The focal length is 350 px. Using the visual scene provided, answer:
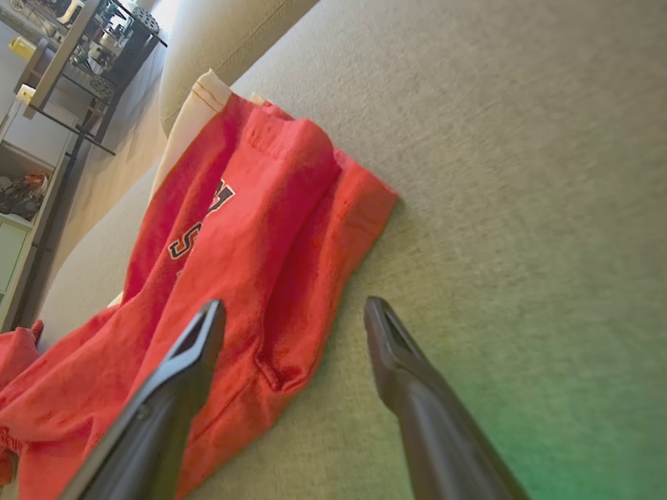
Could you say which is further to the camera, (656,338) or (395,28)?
(395,28)

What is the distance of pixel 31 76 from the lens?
2286 mm

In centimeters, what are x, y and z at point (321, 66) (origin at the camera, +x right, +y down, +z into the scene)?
(-0.8, -10.8, 21.3)

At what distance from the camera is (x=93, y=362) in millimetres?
159

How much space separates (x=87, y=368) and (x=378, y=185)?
167 millimetres

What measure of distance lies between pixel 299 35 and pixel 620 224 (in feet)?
0.77

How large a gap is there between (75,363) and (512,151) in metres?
0.22

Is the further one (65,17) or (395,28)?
(65,17)

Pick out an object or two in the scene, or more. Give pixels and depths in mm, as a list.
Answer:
- garment (259,207): 128 mm

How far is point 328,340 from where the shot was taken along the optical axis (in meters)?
0.13

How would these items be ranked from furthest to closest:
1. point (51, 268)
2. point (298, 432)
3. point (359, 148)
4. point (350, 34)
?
point (51, 268), point (350, 34), point (359, 148), point (298, 432)

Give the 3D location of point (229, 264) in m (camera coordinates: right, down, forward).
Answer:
(-0.040, 0.005, 0.130)

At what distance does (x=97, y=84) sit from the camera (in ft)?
7.94

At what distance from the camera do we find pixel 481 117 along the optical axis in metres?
0.13

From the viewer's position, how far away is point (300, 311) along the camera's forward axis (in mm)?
128

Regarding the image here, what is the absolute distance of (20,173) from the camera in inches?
82.73

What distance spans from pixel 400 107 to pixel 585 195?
0.267ft

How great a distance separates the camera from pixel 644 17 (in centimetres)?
11.7
